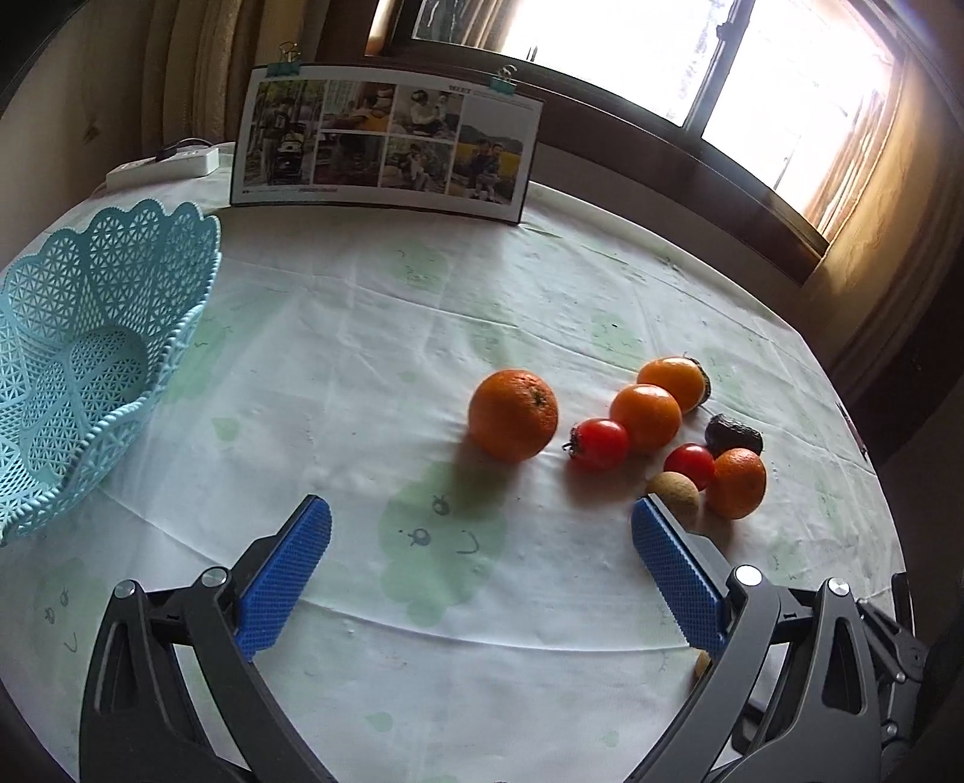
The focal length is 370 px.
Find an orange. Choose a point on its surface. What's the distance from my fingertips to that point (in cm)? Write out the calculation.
Where the fingertips would meet: pixel (477, 491), depth ~ 13.1 cm
Orange: pixel (513, 411), depth ~ 14.5 cm
Forward = object depth - fingertip depth = 14.5 - 13.1 = 1.4 cm
Right of the fingertips ~ 1.4 cm
Down from the fingertips ~ -2.8 cm
Straight-line distance = sqrt(forward**2 + right**2 + down**2) = sqrt(1.4**2 + 1.4**2 + (-2.8)**2) = 3.4 cm
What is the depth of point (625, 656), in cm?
11.2
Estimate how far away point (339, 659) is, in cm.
9.1
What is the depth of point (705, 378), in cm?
22.5
